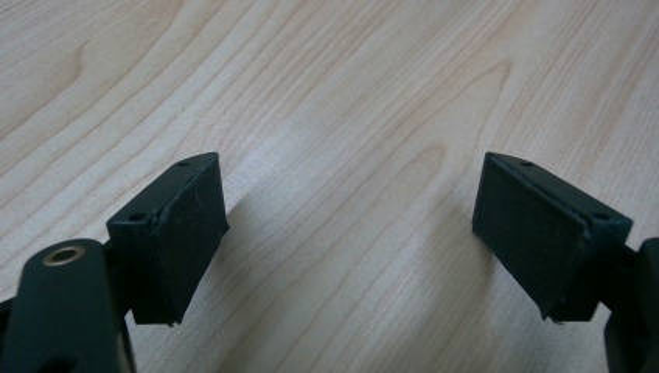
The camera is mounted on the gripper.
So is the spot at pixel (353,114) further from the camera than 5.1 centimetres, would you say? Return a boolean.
True

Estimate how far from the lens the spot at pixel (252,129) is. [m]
0.123

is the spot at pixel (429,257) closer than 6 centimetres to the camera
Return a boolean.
False

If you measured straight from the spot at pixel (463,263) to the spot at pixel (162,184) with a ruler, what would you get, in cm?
9.0

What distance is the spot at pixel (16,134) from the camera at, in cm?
12.0

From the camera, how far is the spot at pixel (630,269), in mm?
62

